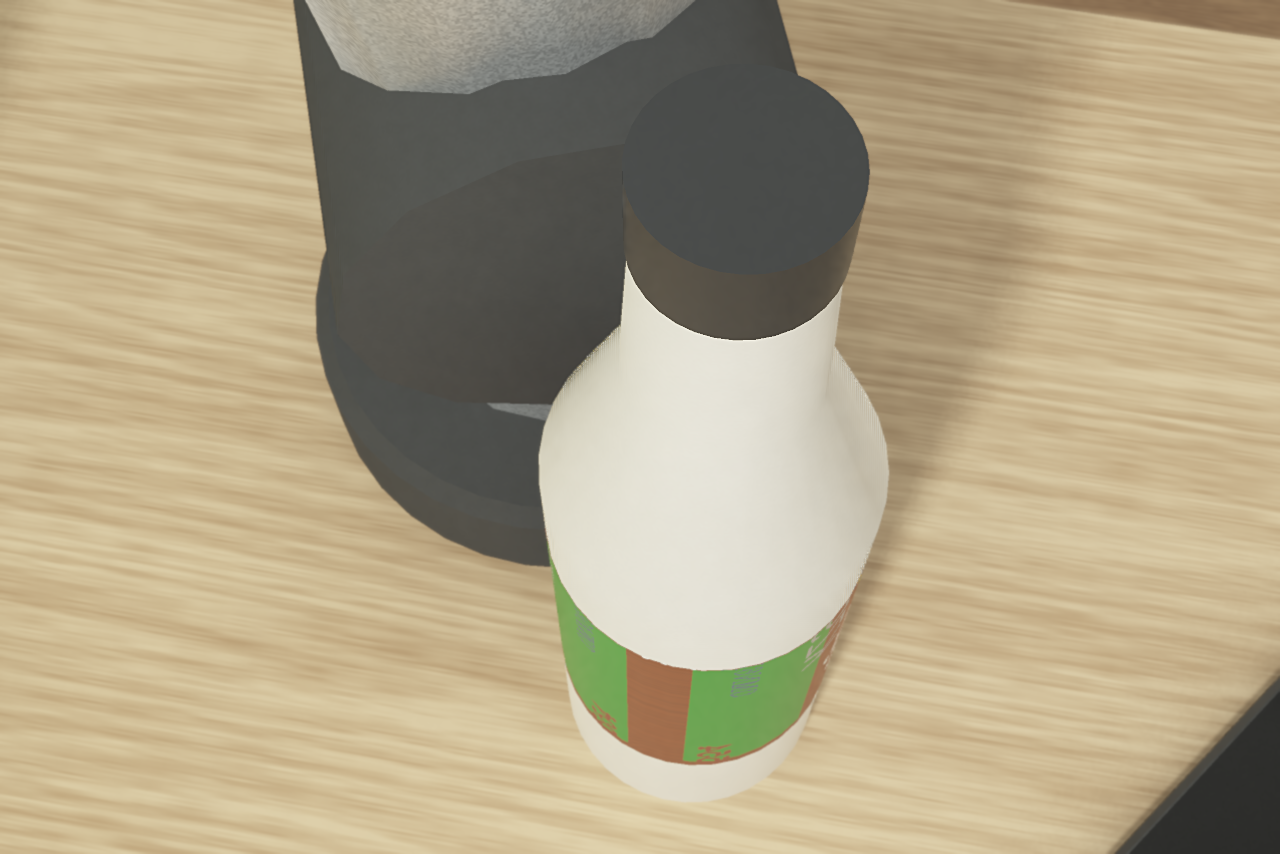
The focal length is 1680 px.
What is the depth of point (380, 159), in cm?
28.7
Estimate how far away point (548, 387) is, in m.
0.35
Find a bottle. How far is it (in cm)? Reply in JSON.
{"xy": [716, 441], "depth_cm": 24.0}
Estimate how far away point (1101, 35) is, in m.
0.49
